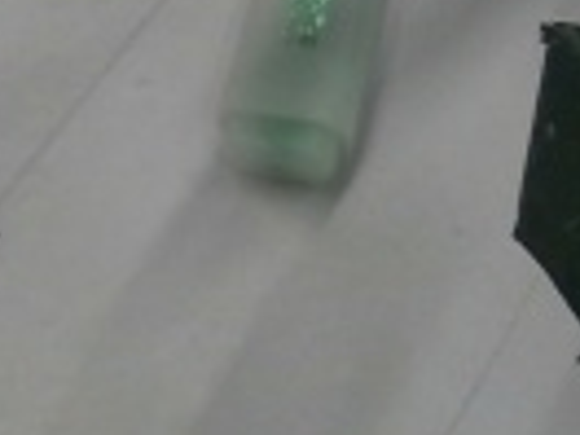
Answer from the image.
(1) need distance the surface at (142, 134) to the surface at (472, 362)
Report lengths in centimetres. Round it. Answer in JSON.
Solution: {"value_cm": 7}
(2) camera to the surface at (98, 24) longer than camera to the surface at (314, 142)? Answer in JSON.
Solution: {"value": true}
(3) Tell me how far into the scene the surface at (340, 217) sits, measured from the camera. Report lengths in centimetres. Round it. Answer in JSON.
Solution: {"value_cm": 18}
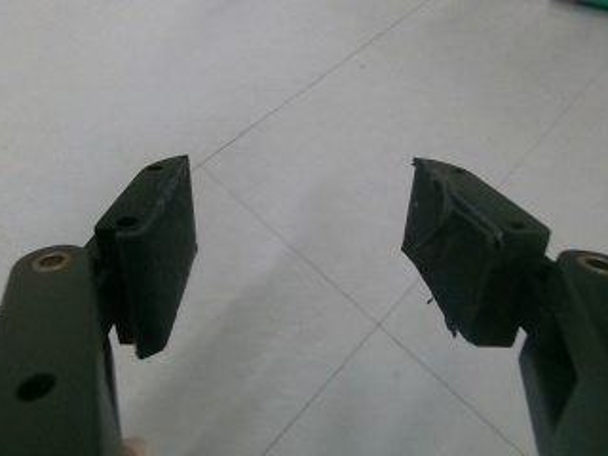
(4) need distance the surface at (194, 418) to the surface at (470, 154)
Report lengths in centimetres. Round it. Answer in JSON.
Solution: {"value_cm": 15}
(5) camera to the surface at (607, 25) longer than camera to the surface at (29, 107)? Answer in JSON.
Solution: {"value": true}
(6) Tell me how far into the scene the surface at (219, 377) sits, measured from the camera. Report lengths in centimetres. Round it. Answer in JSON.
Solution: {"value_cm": 13}
